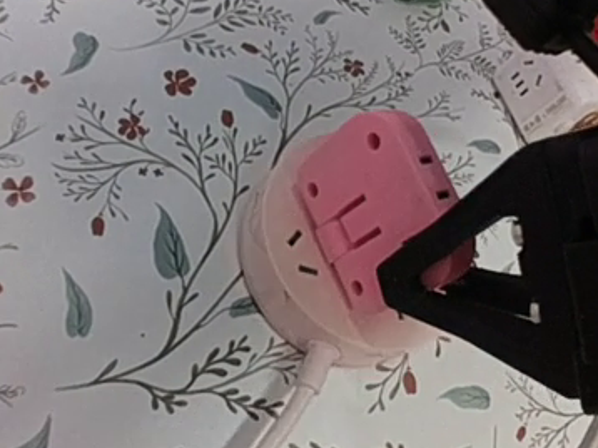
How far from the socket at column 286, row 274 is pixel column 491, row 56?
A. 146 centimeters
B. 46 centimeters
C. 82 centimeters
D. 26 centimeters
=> D. 26 centimeters
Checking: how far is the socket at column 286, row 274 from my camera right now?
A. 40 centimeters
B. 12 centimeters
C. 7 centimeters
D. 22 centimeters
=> D. 22 centimeters
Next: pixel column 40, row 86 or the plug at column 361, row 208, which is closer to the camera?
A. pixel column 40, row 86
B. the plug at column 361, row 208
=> B. the plug at column 361, row 208
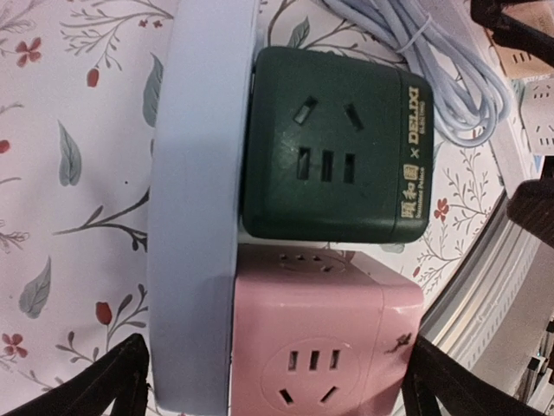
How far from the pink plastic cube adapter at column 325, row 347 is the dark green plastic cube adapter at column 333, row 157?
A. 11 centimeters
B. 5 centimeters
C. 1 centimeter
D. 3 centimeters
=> B. 5 centimeters
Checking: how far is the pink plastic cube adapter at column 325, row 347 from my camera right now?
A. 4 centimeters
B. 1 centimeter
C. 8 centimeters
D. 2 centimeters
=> C. 8 centimeters
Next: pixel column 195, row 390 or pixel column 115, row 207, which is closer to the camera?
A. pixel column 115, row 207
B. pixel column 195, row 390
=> B. pixel column 195, row 390
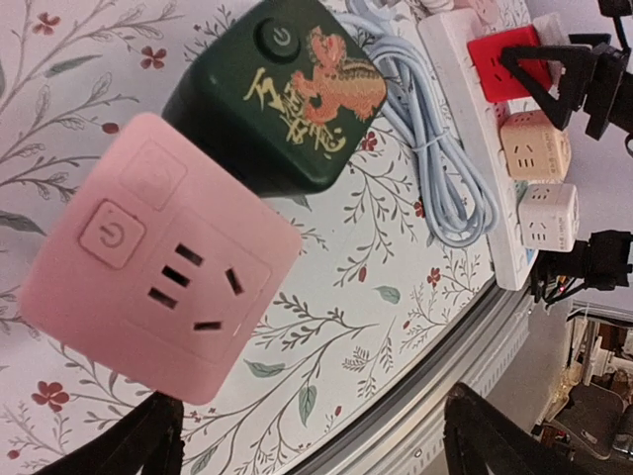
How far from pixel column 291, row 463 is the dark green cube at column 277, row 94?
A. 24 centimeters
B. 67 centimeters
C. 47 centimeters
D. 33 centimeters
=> A. 24 centimeters
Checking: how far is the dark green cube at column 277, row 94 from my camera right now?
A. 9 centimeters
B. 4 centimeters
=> A. 9 centimeters
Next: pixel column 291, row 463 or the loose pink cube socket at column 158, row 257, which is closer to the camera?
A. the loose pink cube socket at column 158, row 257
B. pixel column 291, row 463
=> A. the loose pink cube socket at column 158, row 257
